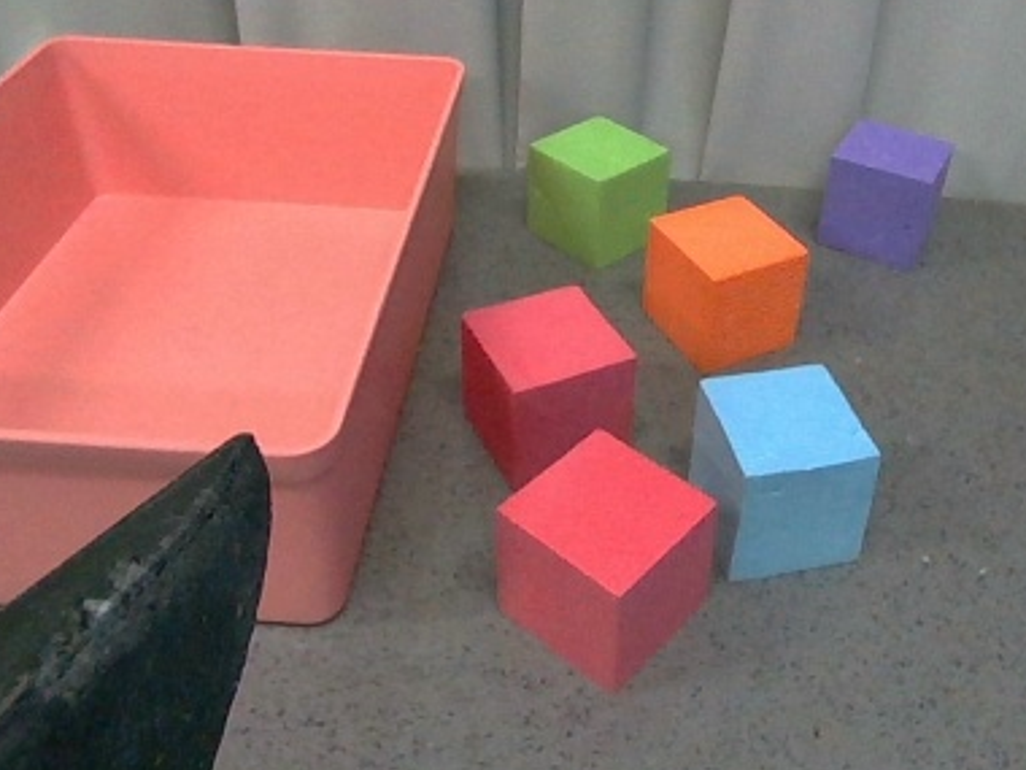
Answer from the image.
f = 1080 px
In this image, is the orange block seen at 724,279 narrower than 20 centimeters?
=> yep
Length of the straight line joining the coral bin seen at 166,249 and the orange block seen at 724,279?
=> 32.7 centimeters
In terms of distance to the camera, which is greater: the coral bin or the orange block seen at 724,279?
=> the coral bin
